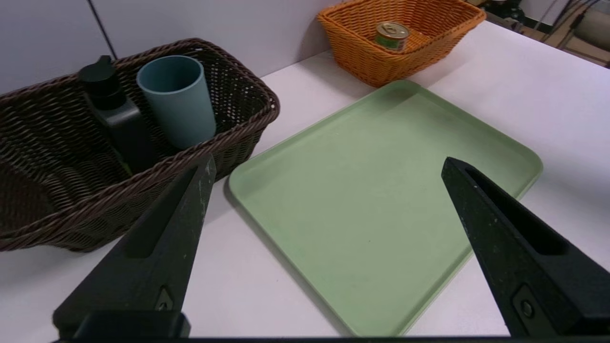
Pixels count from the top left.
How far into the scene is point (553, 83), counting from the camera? 587 millimetres.
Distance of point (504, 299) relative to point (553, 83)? 690 millimetres.
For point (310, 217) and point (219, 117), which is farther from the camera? Point (219, 117).
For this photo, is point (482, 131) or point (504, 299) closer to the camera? Point (504, 299).
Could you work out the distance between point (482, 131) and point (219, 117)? 411 millimetres.
